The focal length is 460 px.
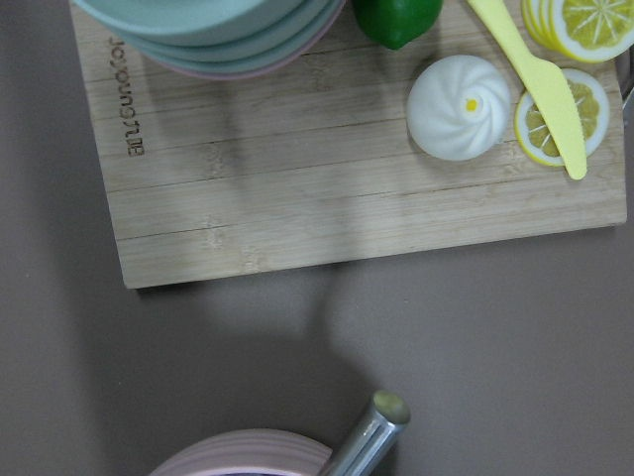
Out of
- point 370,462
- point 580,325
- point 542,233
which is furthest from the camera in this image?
point 580,325

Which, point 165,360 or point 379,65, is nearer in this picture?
point 379,65

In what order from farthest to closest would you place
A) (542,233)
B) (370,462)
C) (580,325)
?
(580,325) > (542,233) > (370,462)

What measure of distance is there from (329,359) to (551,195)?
0.186 m

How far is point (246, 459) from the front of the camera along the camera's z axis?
0.245 meters

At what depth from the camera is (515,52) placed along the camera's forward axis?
277 mm

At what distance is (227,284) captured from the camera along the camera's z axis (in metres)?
0.315

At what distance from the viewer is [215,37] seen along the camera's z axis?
6.88 inches

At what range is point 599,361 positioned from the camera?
1.074 ft

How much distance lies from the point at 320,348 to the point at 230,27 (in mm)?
223

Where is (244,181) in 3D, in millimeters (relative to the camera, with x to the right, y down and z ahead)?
(-47, -35, 293)

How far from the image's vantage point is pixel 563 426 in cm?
33.5

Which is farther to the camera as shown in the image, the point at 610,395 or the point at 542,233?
the point at 610,395

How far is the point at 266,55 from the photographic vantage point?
0.205 meters

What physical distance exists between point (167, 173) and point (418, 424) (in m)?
0.249

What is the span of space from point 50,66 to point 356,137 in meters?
0.200

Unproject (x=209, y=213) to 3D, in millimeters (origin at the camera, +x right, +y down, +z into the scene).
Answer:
(-70, -15, 296)

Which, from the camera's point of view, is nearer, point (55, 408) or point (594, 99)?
point (594, 99)

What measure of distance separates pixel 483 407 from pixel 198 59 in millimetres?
296

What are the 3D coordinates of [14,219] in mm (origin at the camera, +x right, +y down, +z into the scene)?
(-203, -11, 305)

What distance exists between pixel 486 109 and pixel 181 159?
7.27 inches

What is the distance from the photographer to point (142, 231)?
0.974ft

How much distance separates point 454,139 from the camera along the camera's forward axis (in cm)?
26.3
